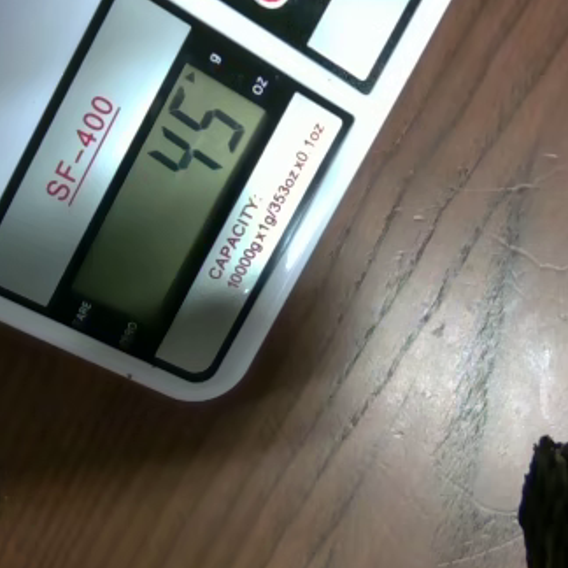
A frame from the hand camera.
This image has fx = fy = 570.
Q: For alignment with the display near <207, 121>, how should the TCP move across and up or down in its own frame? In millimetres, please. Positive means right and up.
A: [-11, 49]
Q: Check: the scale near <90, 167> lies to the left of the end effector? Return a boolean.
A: true
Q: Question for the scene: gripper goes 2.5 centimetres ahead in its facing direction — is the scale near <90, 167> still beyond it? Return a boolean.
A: true
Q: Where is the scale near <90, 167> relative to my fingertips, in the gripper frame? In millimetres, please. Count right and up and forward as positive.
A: [-34, 42, 43]
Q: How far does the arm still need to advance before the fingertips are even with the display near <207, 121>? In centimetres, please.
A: 5.1
